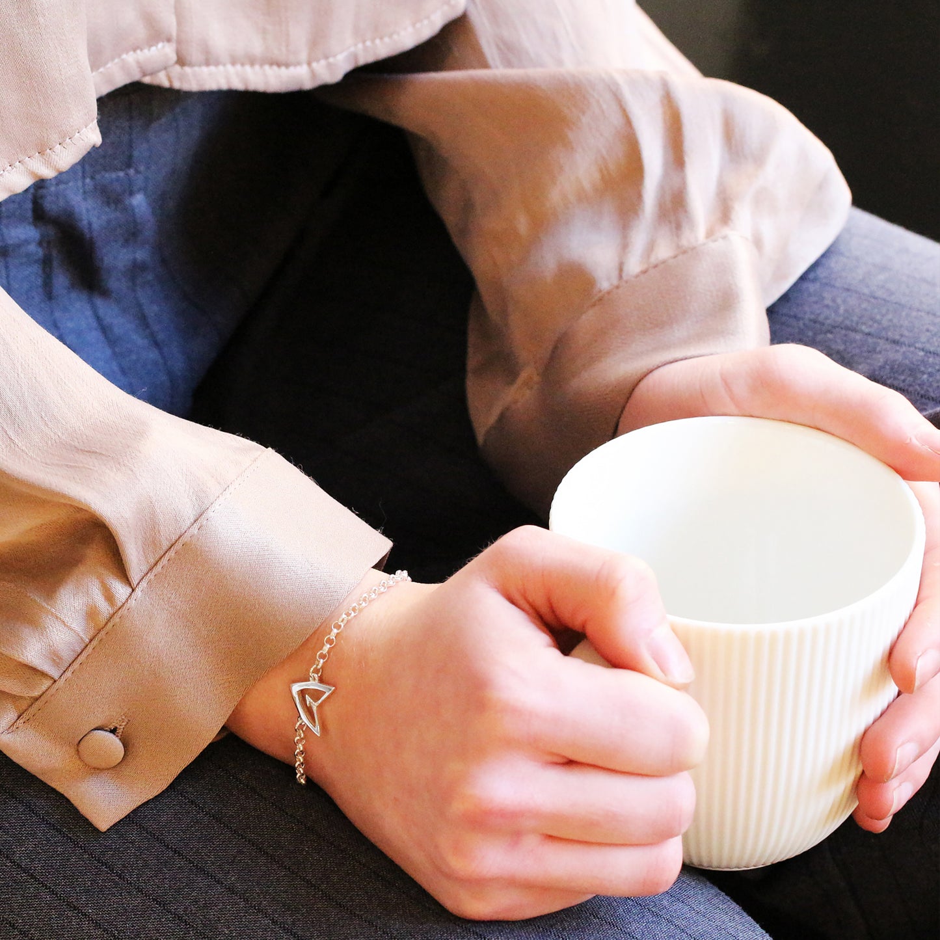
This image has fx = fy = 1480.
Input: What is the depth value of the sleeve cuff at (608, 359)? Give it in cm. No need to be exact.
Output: 41 centimeters
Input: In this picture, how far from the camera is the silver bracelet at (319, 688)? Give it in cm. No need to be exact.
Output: 33 centimeters
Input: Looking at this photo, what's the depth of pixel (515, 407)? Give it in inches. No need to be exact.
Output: 17 inches
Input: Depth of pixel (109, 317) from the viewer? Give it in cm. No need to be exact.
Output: 42 centimeters
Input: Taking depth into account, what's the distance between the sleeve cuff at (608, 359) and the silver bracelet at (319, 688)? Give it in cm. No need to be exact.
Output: 14 centimeters
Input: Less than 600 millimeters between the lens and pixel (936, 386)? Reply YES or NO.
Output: YES
